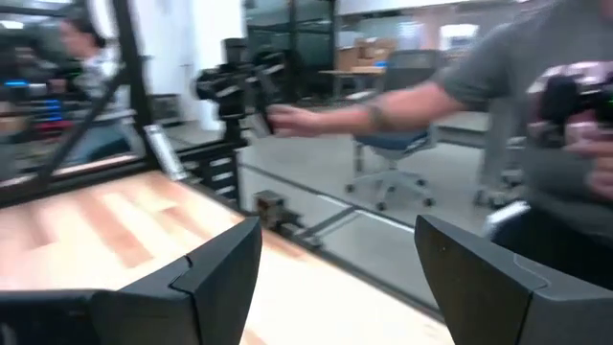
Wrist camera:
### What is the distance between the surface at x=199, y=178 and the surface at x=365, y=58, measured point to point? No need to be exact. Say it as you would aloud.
ten feet

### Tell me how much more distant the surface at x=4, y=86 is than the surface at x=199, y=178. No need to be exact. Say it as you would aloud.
five feet

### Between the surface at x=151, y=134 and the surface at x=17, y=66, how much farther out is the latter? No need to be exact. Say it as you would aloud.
six feet

